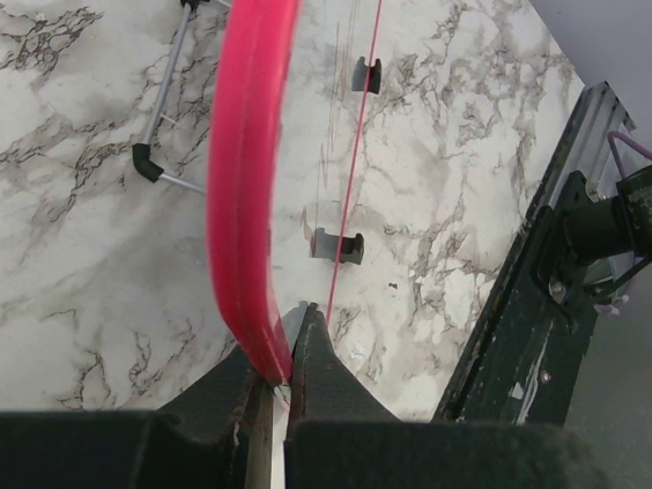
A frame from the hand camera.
- Range to point x=562, y=227?
- 571 millimetres
- I want to know how far point x=180, y=75 is from the camera.
- 344 millimetres
- What distance separates point x=290, y=367 from the camera?
- 98 millimetres
- Which is nearest the camera out of point x=141, y=187 and point x=389, y=102?
- point x=141, y=187
- How much further from the camera does point x=578, y=219 appear to be than point x=119, y=141?
- 255 millimetres
- How distant is point x=578, y=219 from point x=290, y=367?
- 546 millimetres
- So how far is point x=180, y=75 from point x=119, y=141?
- 71 millimetres
